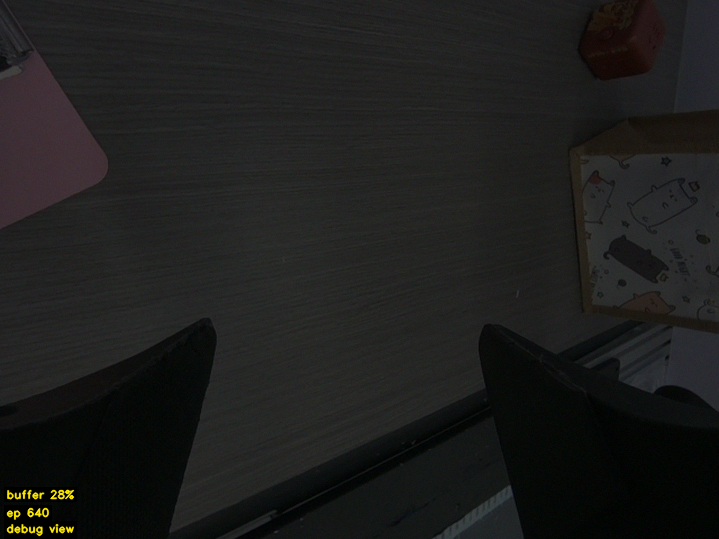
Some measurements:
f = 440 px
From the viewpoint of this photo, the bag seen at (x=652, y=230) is 46.7 cm away.
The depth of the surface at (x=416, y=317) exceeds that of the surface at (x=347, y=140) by 7.1 cm.
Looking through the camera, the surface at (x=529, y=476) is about 10.7 cm away.
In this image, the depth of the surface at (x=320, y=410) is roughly 35.1 cm.
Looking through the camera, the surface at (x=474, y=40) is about 38.1 cm away.
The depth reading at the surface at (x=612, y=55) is 45.2 cm.
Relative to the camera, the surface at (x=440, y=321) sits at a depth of 41.6 cm.
